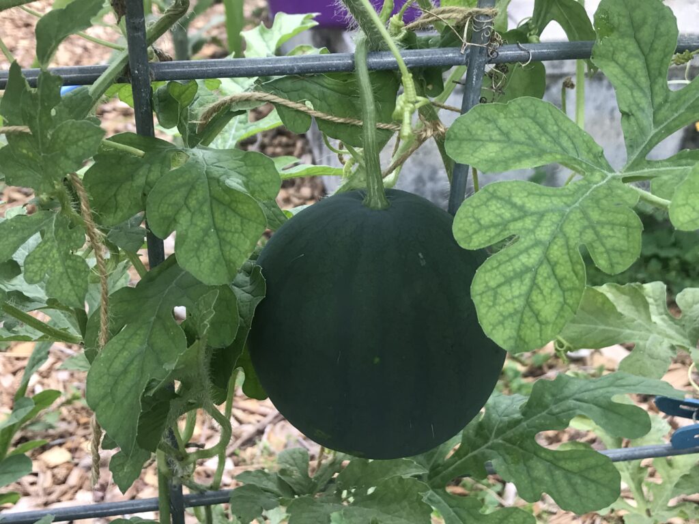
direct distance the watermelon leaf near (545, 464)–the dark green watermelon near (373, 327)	150 millimetres
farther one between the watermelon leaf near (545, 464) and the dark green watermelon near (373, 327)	the watermelon leaf
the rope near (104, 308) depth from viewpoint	536 millimetres
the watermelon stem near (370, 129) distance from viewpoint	540 millimetres
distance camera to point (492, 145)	505 millimetres
